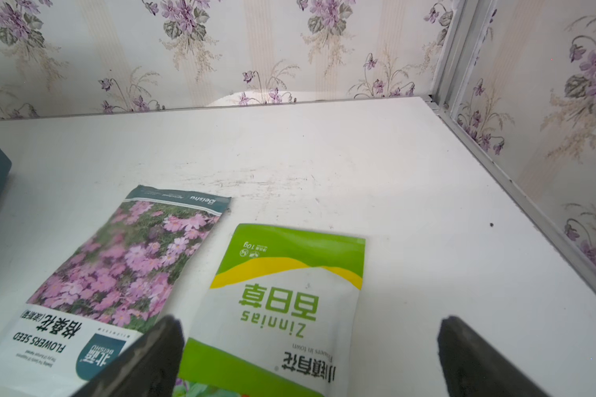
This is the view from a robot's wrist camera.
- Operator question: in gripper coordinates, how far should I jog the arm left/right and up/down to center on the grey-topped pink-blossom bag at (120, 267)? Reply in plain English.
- The alignment correction needed for the grey-topped pink-blossom bag at (120, 267) in the gripper frame is 15.0 centimetres to the left and 6.9 centimetres down.
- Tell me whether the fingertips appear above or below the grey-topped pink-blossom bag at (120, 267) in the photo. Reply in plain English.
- The fingertips appear below the grey-topped pink-blossom bag at (120, 267) in the photo.
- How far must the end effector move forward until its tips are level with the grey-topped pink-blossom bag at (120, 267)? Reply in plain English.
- The approach depth from the fingertips to the grey-topped pink-blossom bag at (120, 267) is about 9.9 centimetres.
